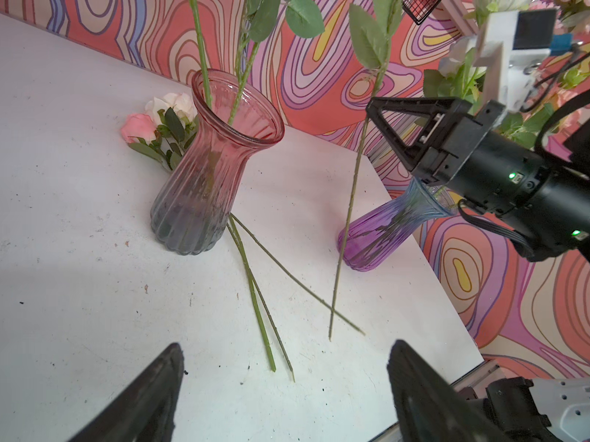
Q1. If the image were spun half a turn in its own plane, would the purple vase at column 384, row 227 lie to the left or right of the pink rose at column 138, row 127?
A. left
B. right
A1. A

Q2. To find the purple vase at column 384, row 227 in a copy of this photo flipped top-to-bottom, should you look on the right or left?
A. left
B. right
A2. B

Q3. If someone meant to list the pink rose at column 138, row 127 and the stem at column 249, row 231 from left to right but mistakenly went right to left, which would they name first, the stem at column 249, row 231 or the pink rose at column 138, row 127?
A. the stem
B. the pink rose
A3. A

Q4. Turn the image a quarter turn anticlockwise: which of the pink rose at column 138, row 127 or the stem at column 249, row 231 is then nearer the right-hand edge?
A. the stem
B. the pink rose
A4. A

